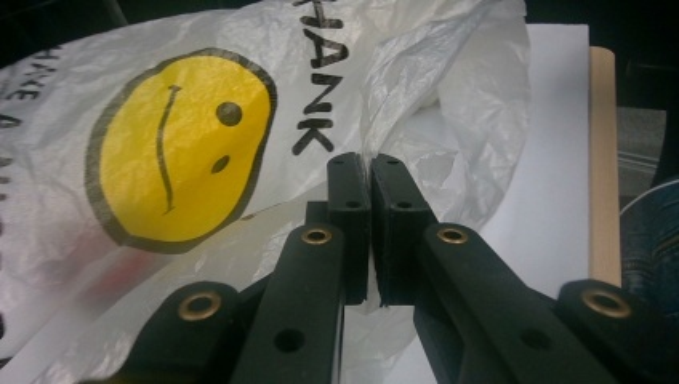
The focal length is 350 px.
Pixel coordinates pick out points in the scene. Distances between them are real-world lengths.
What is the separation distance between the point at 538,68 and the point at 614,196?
0.25 metres

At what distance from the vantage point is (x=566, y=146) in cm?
35.6

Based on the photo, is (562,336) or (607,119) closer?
(562,336)

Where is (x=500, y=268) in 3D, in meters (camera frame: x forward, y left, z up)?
(0.067, -0.031, -0.015)

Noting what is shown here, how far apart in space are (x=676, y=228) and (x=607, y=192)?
56mm

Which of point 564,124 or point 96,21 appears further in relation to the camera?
point 96,21

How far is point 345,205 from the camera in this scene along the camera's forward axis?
0.09m

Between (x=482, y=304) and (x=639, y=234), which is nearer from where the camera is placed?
(x=482, y=304)

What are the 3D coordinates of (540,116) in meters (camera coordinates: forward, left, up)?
(0.397, -0.231, 0.088)

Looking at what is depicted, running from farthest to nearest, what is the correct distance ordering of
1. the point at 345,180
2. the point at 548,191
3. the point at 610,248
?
the point at 548,191
the point at 610,248
the point at 345,180

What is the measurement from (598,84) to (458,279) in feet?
1.65

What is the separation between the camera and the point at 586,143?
356 mm

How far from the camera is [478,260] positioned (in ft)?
0.23

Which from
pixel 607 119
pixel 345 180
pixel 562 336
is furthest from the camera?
pixel 607 119

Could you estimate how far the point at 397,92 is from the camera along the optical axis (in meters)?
0.13

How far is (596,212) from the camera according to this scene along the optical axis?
293 millimetres

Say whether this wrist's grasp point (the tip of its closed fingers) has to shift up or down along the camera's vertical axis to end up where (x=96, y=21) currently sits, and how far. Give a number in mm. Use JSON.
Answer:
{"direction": "up", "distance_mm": 808}

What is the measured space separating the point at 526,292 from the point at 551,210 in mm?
282

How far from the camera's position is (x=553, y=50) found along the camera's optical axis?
511 millimetres

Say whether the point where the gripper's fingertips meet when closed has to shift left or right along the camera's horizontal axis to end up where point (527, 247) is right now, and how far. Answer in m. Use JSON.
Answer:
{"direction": "right", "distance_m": 0.139}

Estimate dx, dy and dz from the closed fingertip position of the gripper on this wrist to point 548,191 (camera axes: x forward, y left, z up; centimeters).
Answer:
(20.2, -18.0, 0.3)

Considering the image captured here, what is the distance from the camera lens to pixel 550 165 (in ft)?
1.11

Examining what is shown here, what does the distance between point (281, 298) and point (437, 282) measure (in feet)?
0.10

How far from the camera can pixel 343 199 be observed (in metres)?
0.09

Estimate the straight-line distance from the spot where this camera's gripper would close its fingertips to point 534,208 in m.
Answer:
0.25

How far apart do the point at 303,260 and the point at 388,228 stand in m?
0.02

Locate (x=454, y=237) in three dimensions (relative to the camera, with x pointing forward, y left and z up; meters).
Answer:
(0.078, -0.026, -0.010)
